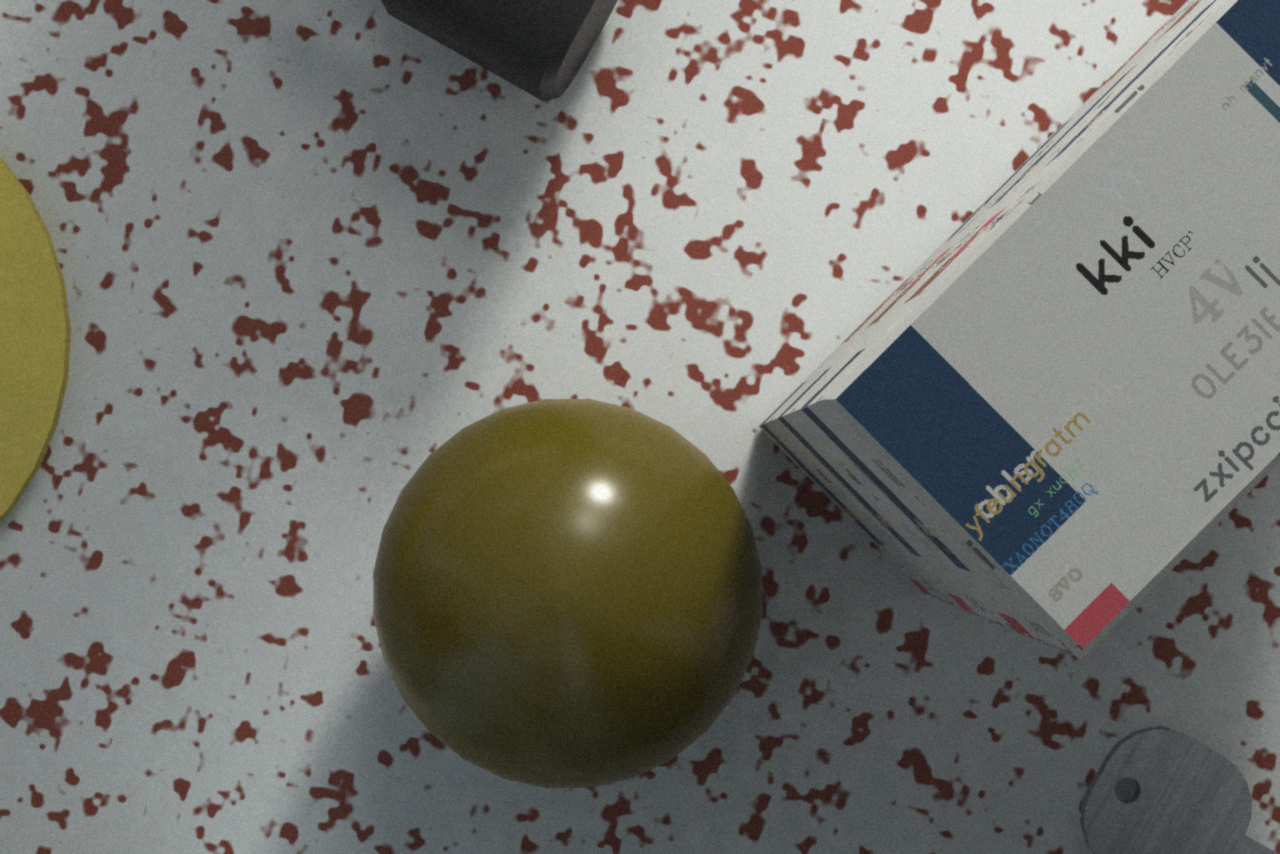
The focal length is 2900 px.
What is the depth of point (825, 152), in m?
0.449
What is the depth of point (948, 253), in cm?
36.3
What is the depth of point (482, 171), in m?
0.448
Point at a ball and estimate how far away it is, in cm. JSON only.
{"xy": [567, 593], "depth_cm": 39.1}
